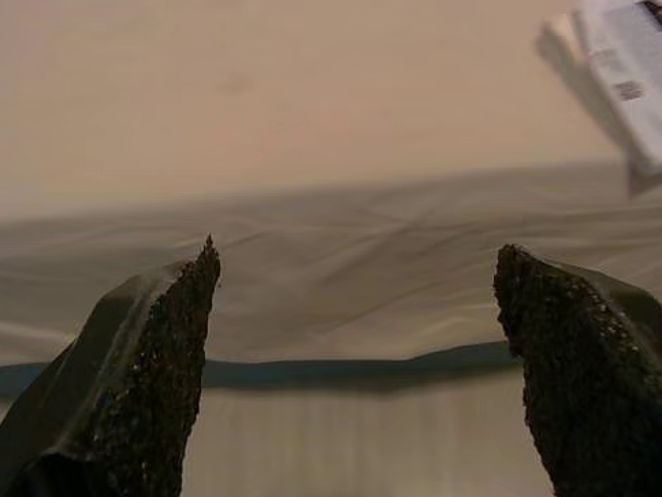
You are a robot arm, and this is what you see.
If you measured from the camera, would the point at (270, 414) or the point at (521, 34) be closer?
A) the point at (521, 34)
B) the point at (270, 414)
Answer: A
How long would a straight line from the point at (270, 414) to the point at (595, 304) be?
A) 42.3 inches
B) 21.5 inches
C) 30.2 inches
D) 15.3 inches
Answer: C
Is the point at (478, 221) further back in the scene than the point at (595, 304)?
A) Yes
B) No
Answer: A
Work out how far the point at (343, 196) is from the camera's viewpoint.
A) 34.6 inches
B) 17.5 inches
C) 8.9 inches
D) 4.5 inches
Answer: B
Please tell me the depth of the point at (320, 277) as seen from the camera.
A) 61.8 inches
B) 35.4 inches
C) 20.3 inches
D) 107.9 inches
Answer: C
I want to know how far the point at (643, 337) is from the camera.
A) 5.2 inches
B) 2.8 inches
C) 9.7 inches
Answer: B
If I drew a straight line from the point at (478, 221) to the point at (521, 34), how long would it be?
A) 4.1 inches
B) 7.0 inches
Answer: B
